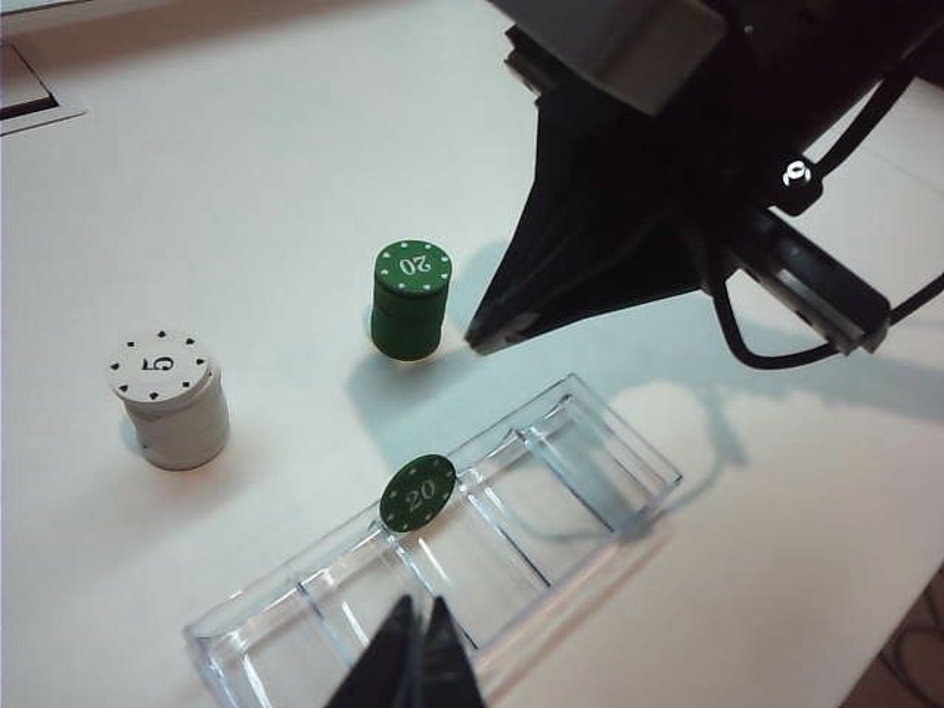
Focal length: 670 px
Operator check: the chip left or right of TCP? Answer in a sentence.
Relative to my fingers, the chip is on my left.
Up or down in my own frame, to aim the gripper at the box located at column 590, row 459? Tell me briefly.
The gripper should go down.
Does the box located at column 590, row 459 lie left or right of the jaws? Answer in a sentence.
The side of the gripper that the box is on is the right.
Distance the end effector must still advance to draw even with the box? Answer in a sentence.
The approach-axis offset between the TCP and the box is 0.205 meters.
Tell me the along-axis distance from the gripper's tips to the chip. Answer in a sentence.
The chip lies ahead of the gripper tips, along the gripper axis, by 0.156 meters.
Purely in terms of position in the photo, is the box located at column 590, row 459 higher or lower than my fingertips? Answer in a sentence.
In the photo, the box located at column 590, row 459 appears higher than the fingertips.
